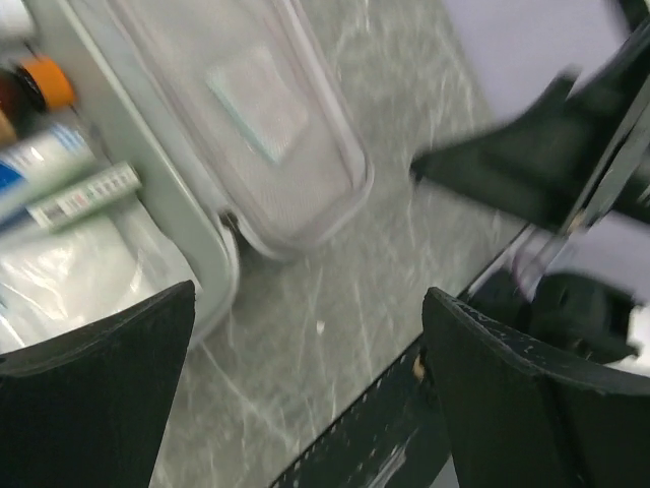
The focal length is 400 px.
Straight-line range from the fingertips to the bottle seen at x=37, y=86: 0.206 m.
Measured left/right from the fingertips, the lid seen at x=57, y=92 sits 0.153 m to the left.
Along where the gripper points, the separation between its tips and the lid seen at x=57, y=92 is 0.135 m.
